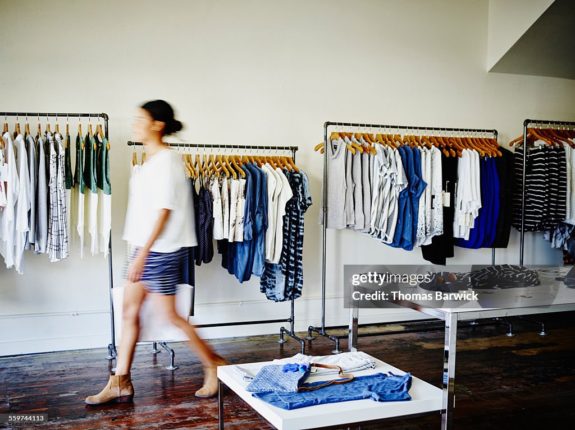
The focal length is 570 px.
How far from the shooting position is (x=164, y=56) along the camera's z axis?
446 centimetres

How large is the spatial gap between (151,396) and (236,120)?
232cm

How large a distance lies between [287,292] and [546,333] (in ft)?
7.51

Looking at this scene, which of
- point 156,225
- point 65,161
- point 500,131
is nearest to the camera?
point 156,225

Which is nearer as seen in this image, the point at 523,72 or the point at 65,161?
the point at 65,161

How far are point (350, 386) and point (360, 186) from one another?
8.22 feet

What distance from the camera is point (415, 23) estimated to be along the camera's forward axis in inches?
206

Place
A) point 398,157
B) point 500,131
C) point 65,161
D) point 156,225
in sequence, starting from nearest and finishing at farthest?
point 156,225, point 65,161, point 398,157, point 500,131

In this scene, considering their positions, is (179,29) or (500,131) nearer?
(179,29)

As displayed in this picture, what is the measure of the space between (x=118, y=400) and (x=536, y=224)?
3883 millimetres

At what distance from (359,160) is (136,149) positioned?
1732 mm

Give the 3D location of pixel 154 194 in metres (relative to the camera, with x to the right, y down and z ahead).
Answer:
(-0.68, -0.11, 2.91)

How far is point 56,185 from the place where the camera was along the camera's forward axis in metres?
3.81

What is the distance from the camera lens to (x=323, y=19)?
193 inches

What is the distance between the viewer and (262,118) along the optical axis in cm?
476

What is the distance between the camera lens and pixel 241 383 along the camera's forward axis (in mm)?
2244

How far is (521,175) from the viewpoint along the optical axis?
517 centimetres

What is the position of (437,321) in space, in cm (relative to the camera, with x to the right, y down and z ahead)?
(141, 100, 538)

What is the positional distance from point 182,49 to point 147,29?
0.96 ft

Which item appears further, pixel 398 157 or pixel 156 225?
pixel 398 157

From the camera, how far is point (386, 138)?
4.72 m

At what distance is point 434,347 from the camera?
4379 mm

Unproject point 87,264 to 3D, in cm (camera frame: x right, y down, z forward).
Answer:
(-153, 38, 437)
